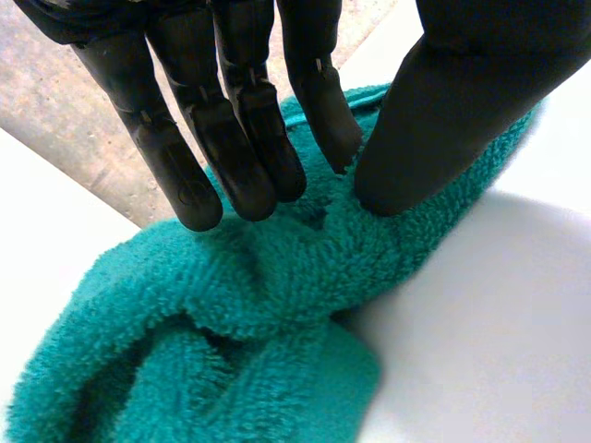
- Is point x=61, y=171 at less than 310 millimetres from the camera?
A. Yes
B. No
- B. No
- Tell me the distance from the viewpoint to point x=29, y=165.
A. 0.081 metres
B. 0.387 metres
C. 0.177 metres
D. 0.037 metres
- B. 0.387 metres
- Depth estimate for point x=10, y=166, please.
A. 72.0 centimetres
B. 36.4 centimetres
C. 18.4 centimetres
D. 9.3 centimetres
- B. 36.4 centimetres
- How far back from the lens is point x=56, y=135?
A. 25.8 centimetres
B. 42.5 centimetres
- B. 42.5 centimetres
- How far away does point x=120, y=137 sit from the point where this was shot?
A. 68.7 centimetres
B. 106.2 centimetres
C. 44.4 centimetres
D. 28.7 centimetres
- C. 44.4 centimetres
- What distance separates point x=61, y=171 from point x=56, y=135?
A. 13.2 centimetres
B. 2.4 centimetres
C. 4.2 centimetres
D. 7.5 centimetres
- C. 4.2 centimetres
